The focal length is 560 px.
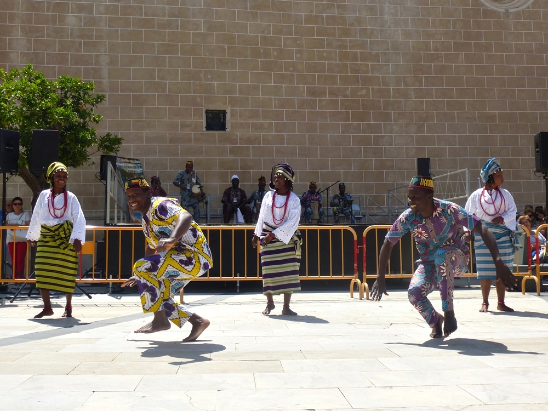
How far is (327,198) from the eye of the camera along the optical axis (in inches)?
559

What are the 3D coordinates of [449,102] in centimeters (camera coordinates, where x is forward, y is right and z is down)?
(1588, 495, -289)

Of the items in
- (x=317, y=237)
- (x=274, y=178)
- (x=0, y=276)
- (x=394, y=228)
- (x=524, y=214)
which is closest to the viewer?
(x=394, y=228)

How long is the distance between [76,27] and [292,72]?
5.74 m

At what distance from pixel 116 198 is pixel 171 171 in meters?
2.22

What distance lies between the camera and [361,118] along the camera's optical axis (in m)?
15.6

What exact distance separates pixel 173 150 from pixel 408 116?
653 centimetres

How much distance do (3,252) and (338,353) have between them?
6597 mm

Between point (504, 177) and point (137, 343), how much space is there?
45.4ft

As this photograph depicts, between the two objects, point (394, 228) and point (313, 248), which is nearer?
point (394, 228)

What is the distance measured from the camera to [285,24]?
15453 mm

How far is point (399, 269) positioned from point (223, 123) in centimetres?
667

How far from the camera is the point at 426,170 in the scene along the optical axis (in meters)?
14.6

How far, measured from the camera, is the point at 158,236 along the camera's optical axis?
4551mm

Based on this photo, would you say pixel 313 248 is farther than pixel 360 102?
No

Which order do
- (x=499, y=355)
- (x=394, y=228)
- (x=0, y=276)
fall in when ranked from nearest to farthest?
1. (x=499, y=355)
2. (x=394, y=228)
3. (x=0, y=276)

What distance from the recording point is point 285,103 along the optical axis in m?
15.3

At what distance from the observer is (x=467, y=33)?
52.9 feet

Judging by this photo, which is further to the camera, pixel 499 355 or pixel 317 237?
pixel 317 237

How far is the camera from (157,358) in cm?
388

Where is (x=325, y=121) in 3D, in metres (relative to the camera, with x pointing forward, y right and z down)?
(15.45, 1.42, -2.29)

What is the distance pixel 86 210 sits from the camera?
14.4m

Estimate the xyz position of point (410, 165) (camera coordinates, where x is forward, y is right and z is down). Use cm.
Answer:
(1566, 378, -110)
